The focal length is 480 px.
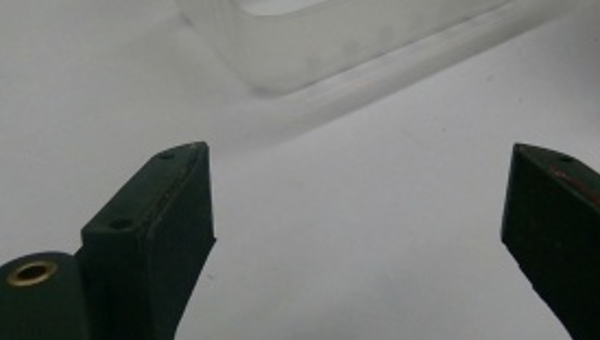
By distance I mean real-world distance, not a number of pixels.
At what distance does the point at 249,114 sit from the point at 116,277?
18.8 centimetres

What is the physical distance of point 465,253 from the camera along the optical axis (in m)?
0.192

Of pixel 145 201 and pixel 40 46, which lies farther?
pixel 40 46

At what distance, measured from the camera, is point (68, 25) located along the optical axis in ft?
1.041

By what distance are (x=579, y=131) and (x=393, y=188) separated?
0.107 metres

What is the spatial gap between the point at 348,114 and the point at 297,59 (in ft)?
0.127

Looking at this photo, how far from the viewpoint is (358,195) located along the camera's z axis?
0.214m

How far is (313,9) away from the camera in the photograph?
227mm

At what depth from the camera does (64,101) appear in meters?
0.264

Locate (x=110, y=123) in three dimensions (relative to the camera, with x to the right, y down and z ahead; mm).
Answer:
(-100, -25, 251)

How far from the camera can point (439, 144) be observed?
23.4cm

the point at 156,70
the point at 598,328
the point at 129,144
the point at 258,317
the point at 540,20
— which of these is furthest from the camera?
the point at 540,20

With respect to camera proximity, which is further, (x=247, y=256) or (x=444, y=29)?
(x=444, y=29)

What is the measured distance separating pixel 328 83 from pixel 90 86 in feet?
0.446

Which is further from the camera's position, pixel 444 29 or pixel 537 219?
pixel 444 29

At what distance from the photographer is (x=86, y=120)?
0.252 meters

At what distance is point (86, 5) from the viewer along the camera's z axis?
0.333 metres

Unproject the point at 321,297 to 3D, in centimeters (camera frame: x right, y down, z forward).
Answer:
(0.8, 4.8, 18.2)

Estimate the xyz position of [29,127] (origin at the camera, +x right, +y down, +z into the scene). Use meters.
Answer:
(-0.142, -0.022, 0.250)

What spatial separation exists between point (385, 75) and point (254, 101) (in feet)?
0.253

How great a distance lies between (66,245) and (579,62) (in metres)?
0.293

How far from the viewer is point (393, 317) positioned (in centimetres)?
17.6

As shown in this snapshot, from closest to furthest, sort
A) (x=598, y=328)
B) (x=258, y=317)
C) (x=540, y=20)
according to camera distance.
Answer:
1. (x=598, y=328)
2. (x=258, y=317)
3. (x=540, y=20)
